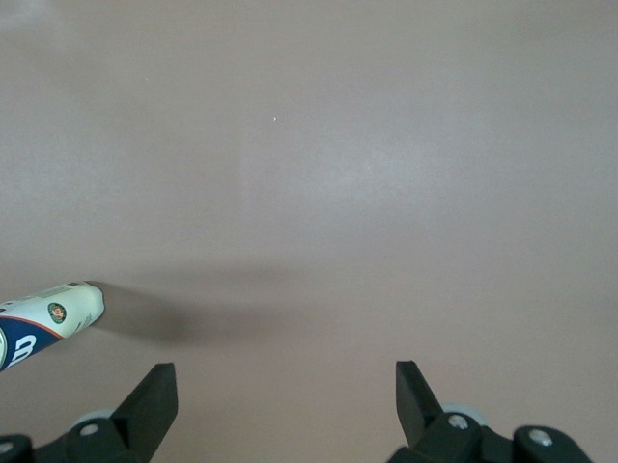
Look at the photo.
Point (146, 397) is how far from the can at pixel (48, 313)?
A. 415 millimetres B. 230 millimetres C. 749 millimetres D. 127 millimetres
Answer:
A
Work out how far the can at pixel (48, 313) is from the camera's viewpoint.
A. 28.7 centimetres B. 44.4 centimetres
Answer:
B
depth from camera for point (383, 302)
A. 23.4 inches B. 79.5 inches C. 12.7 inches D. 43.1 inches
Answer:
A
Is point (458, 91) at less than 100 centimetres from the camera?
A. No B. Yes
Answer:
B
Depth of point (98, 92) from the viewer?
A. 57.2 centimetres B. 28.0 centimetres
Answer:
A
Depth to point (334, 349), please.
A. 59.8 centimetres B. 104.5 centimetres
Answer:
A
